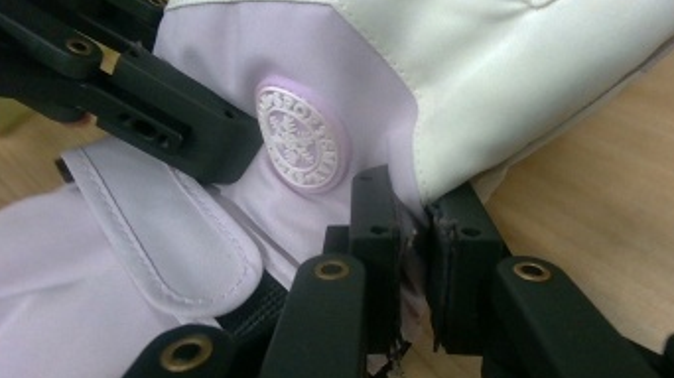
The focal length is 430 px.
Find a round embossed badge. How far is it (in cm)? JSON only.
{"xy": [302, 136], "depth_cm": 9.6}
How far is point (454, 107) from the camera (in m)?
0.087
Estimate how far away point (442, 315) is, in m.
0.084
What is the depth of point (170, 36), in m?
0.102
